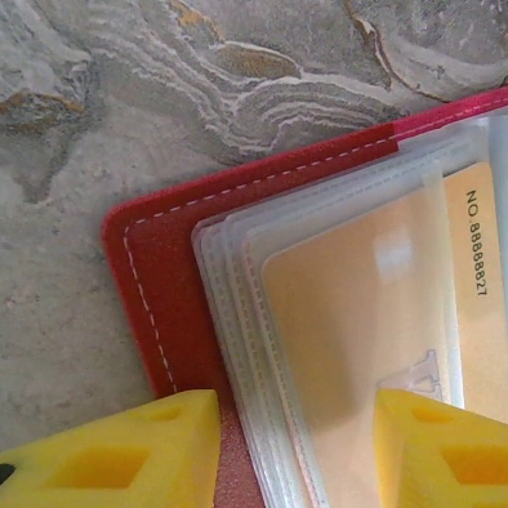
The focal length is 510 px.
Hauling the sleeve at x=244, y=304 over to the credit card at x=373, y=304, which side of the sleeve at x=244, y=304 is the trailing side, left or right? left
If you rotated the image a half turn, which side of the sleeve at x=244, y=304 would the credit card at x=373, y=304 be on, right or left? left
